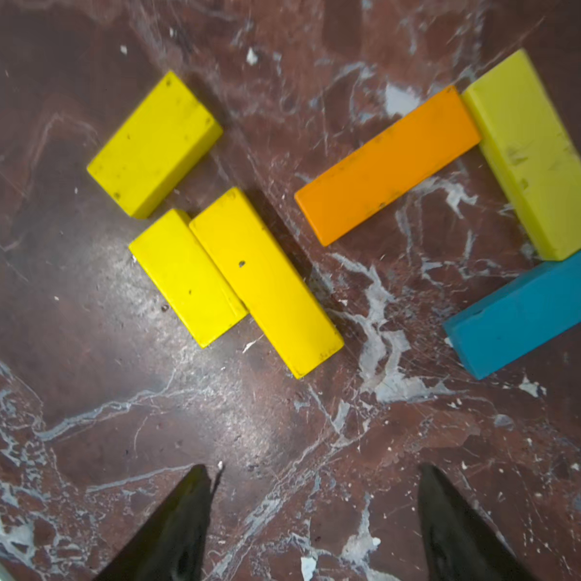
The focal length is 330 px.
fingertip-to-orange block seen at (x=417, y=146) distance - 13.7 cm.
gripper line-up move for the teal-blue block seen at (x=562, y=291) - Right: 12.1 cm, then up: 1.7 cm.
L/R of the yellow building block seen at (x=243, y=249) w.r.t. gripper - Left.
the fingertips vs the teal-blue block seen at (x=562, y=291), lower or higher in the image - Lower.
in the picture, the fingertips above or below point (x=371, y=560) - Above.
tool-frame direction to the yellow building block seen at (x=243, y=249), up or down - Up.
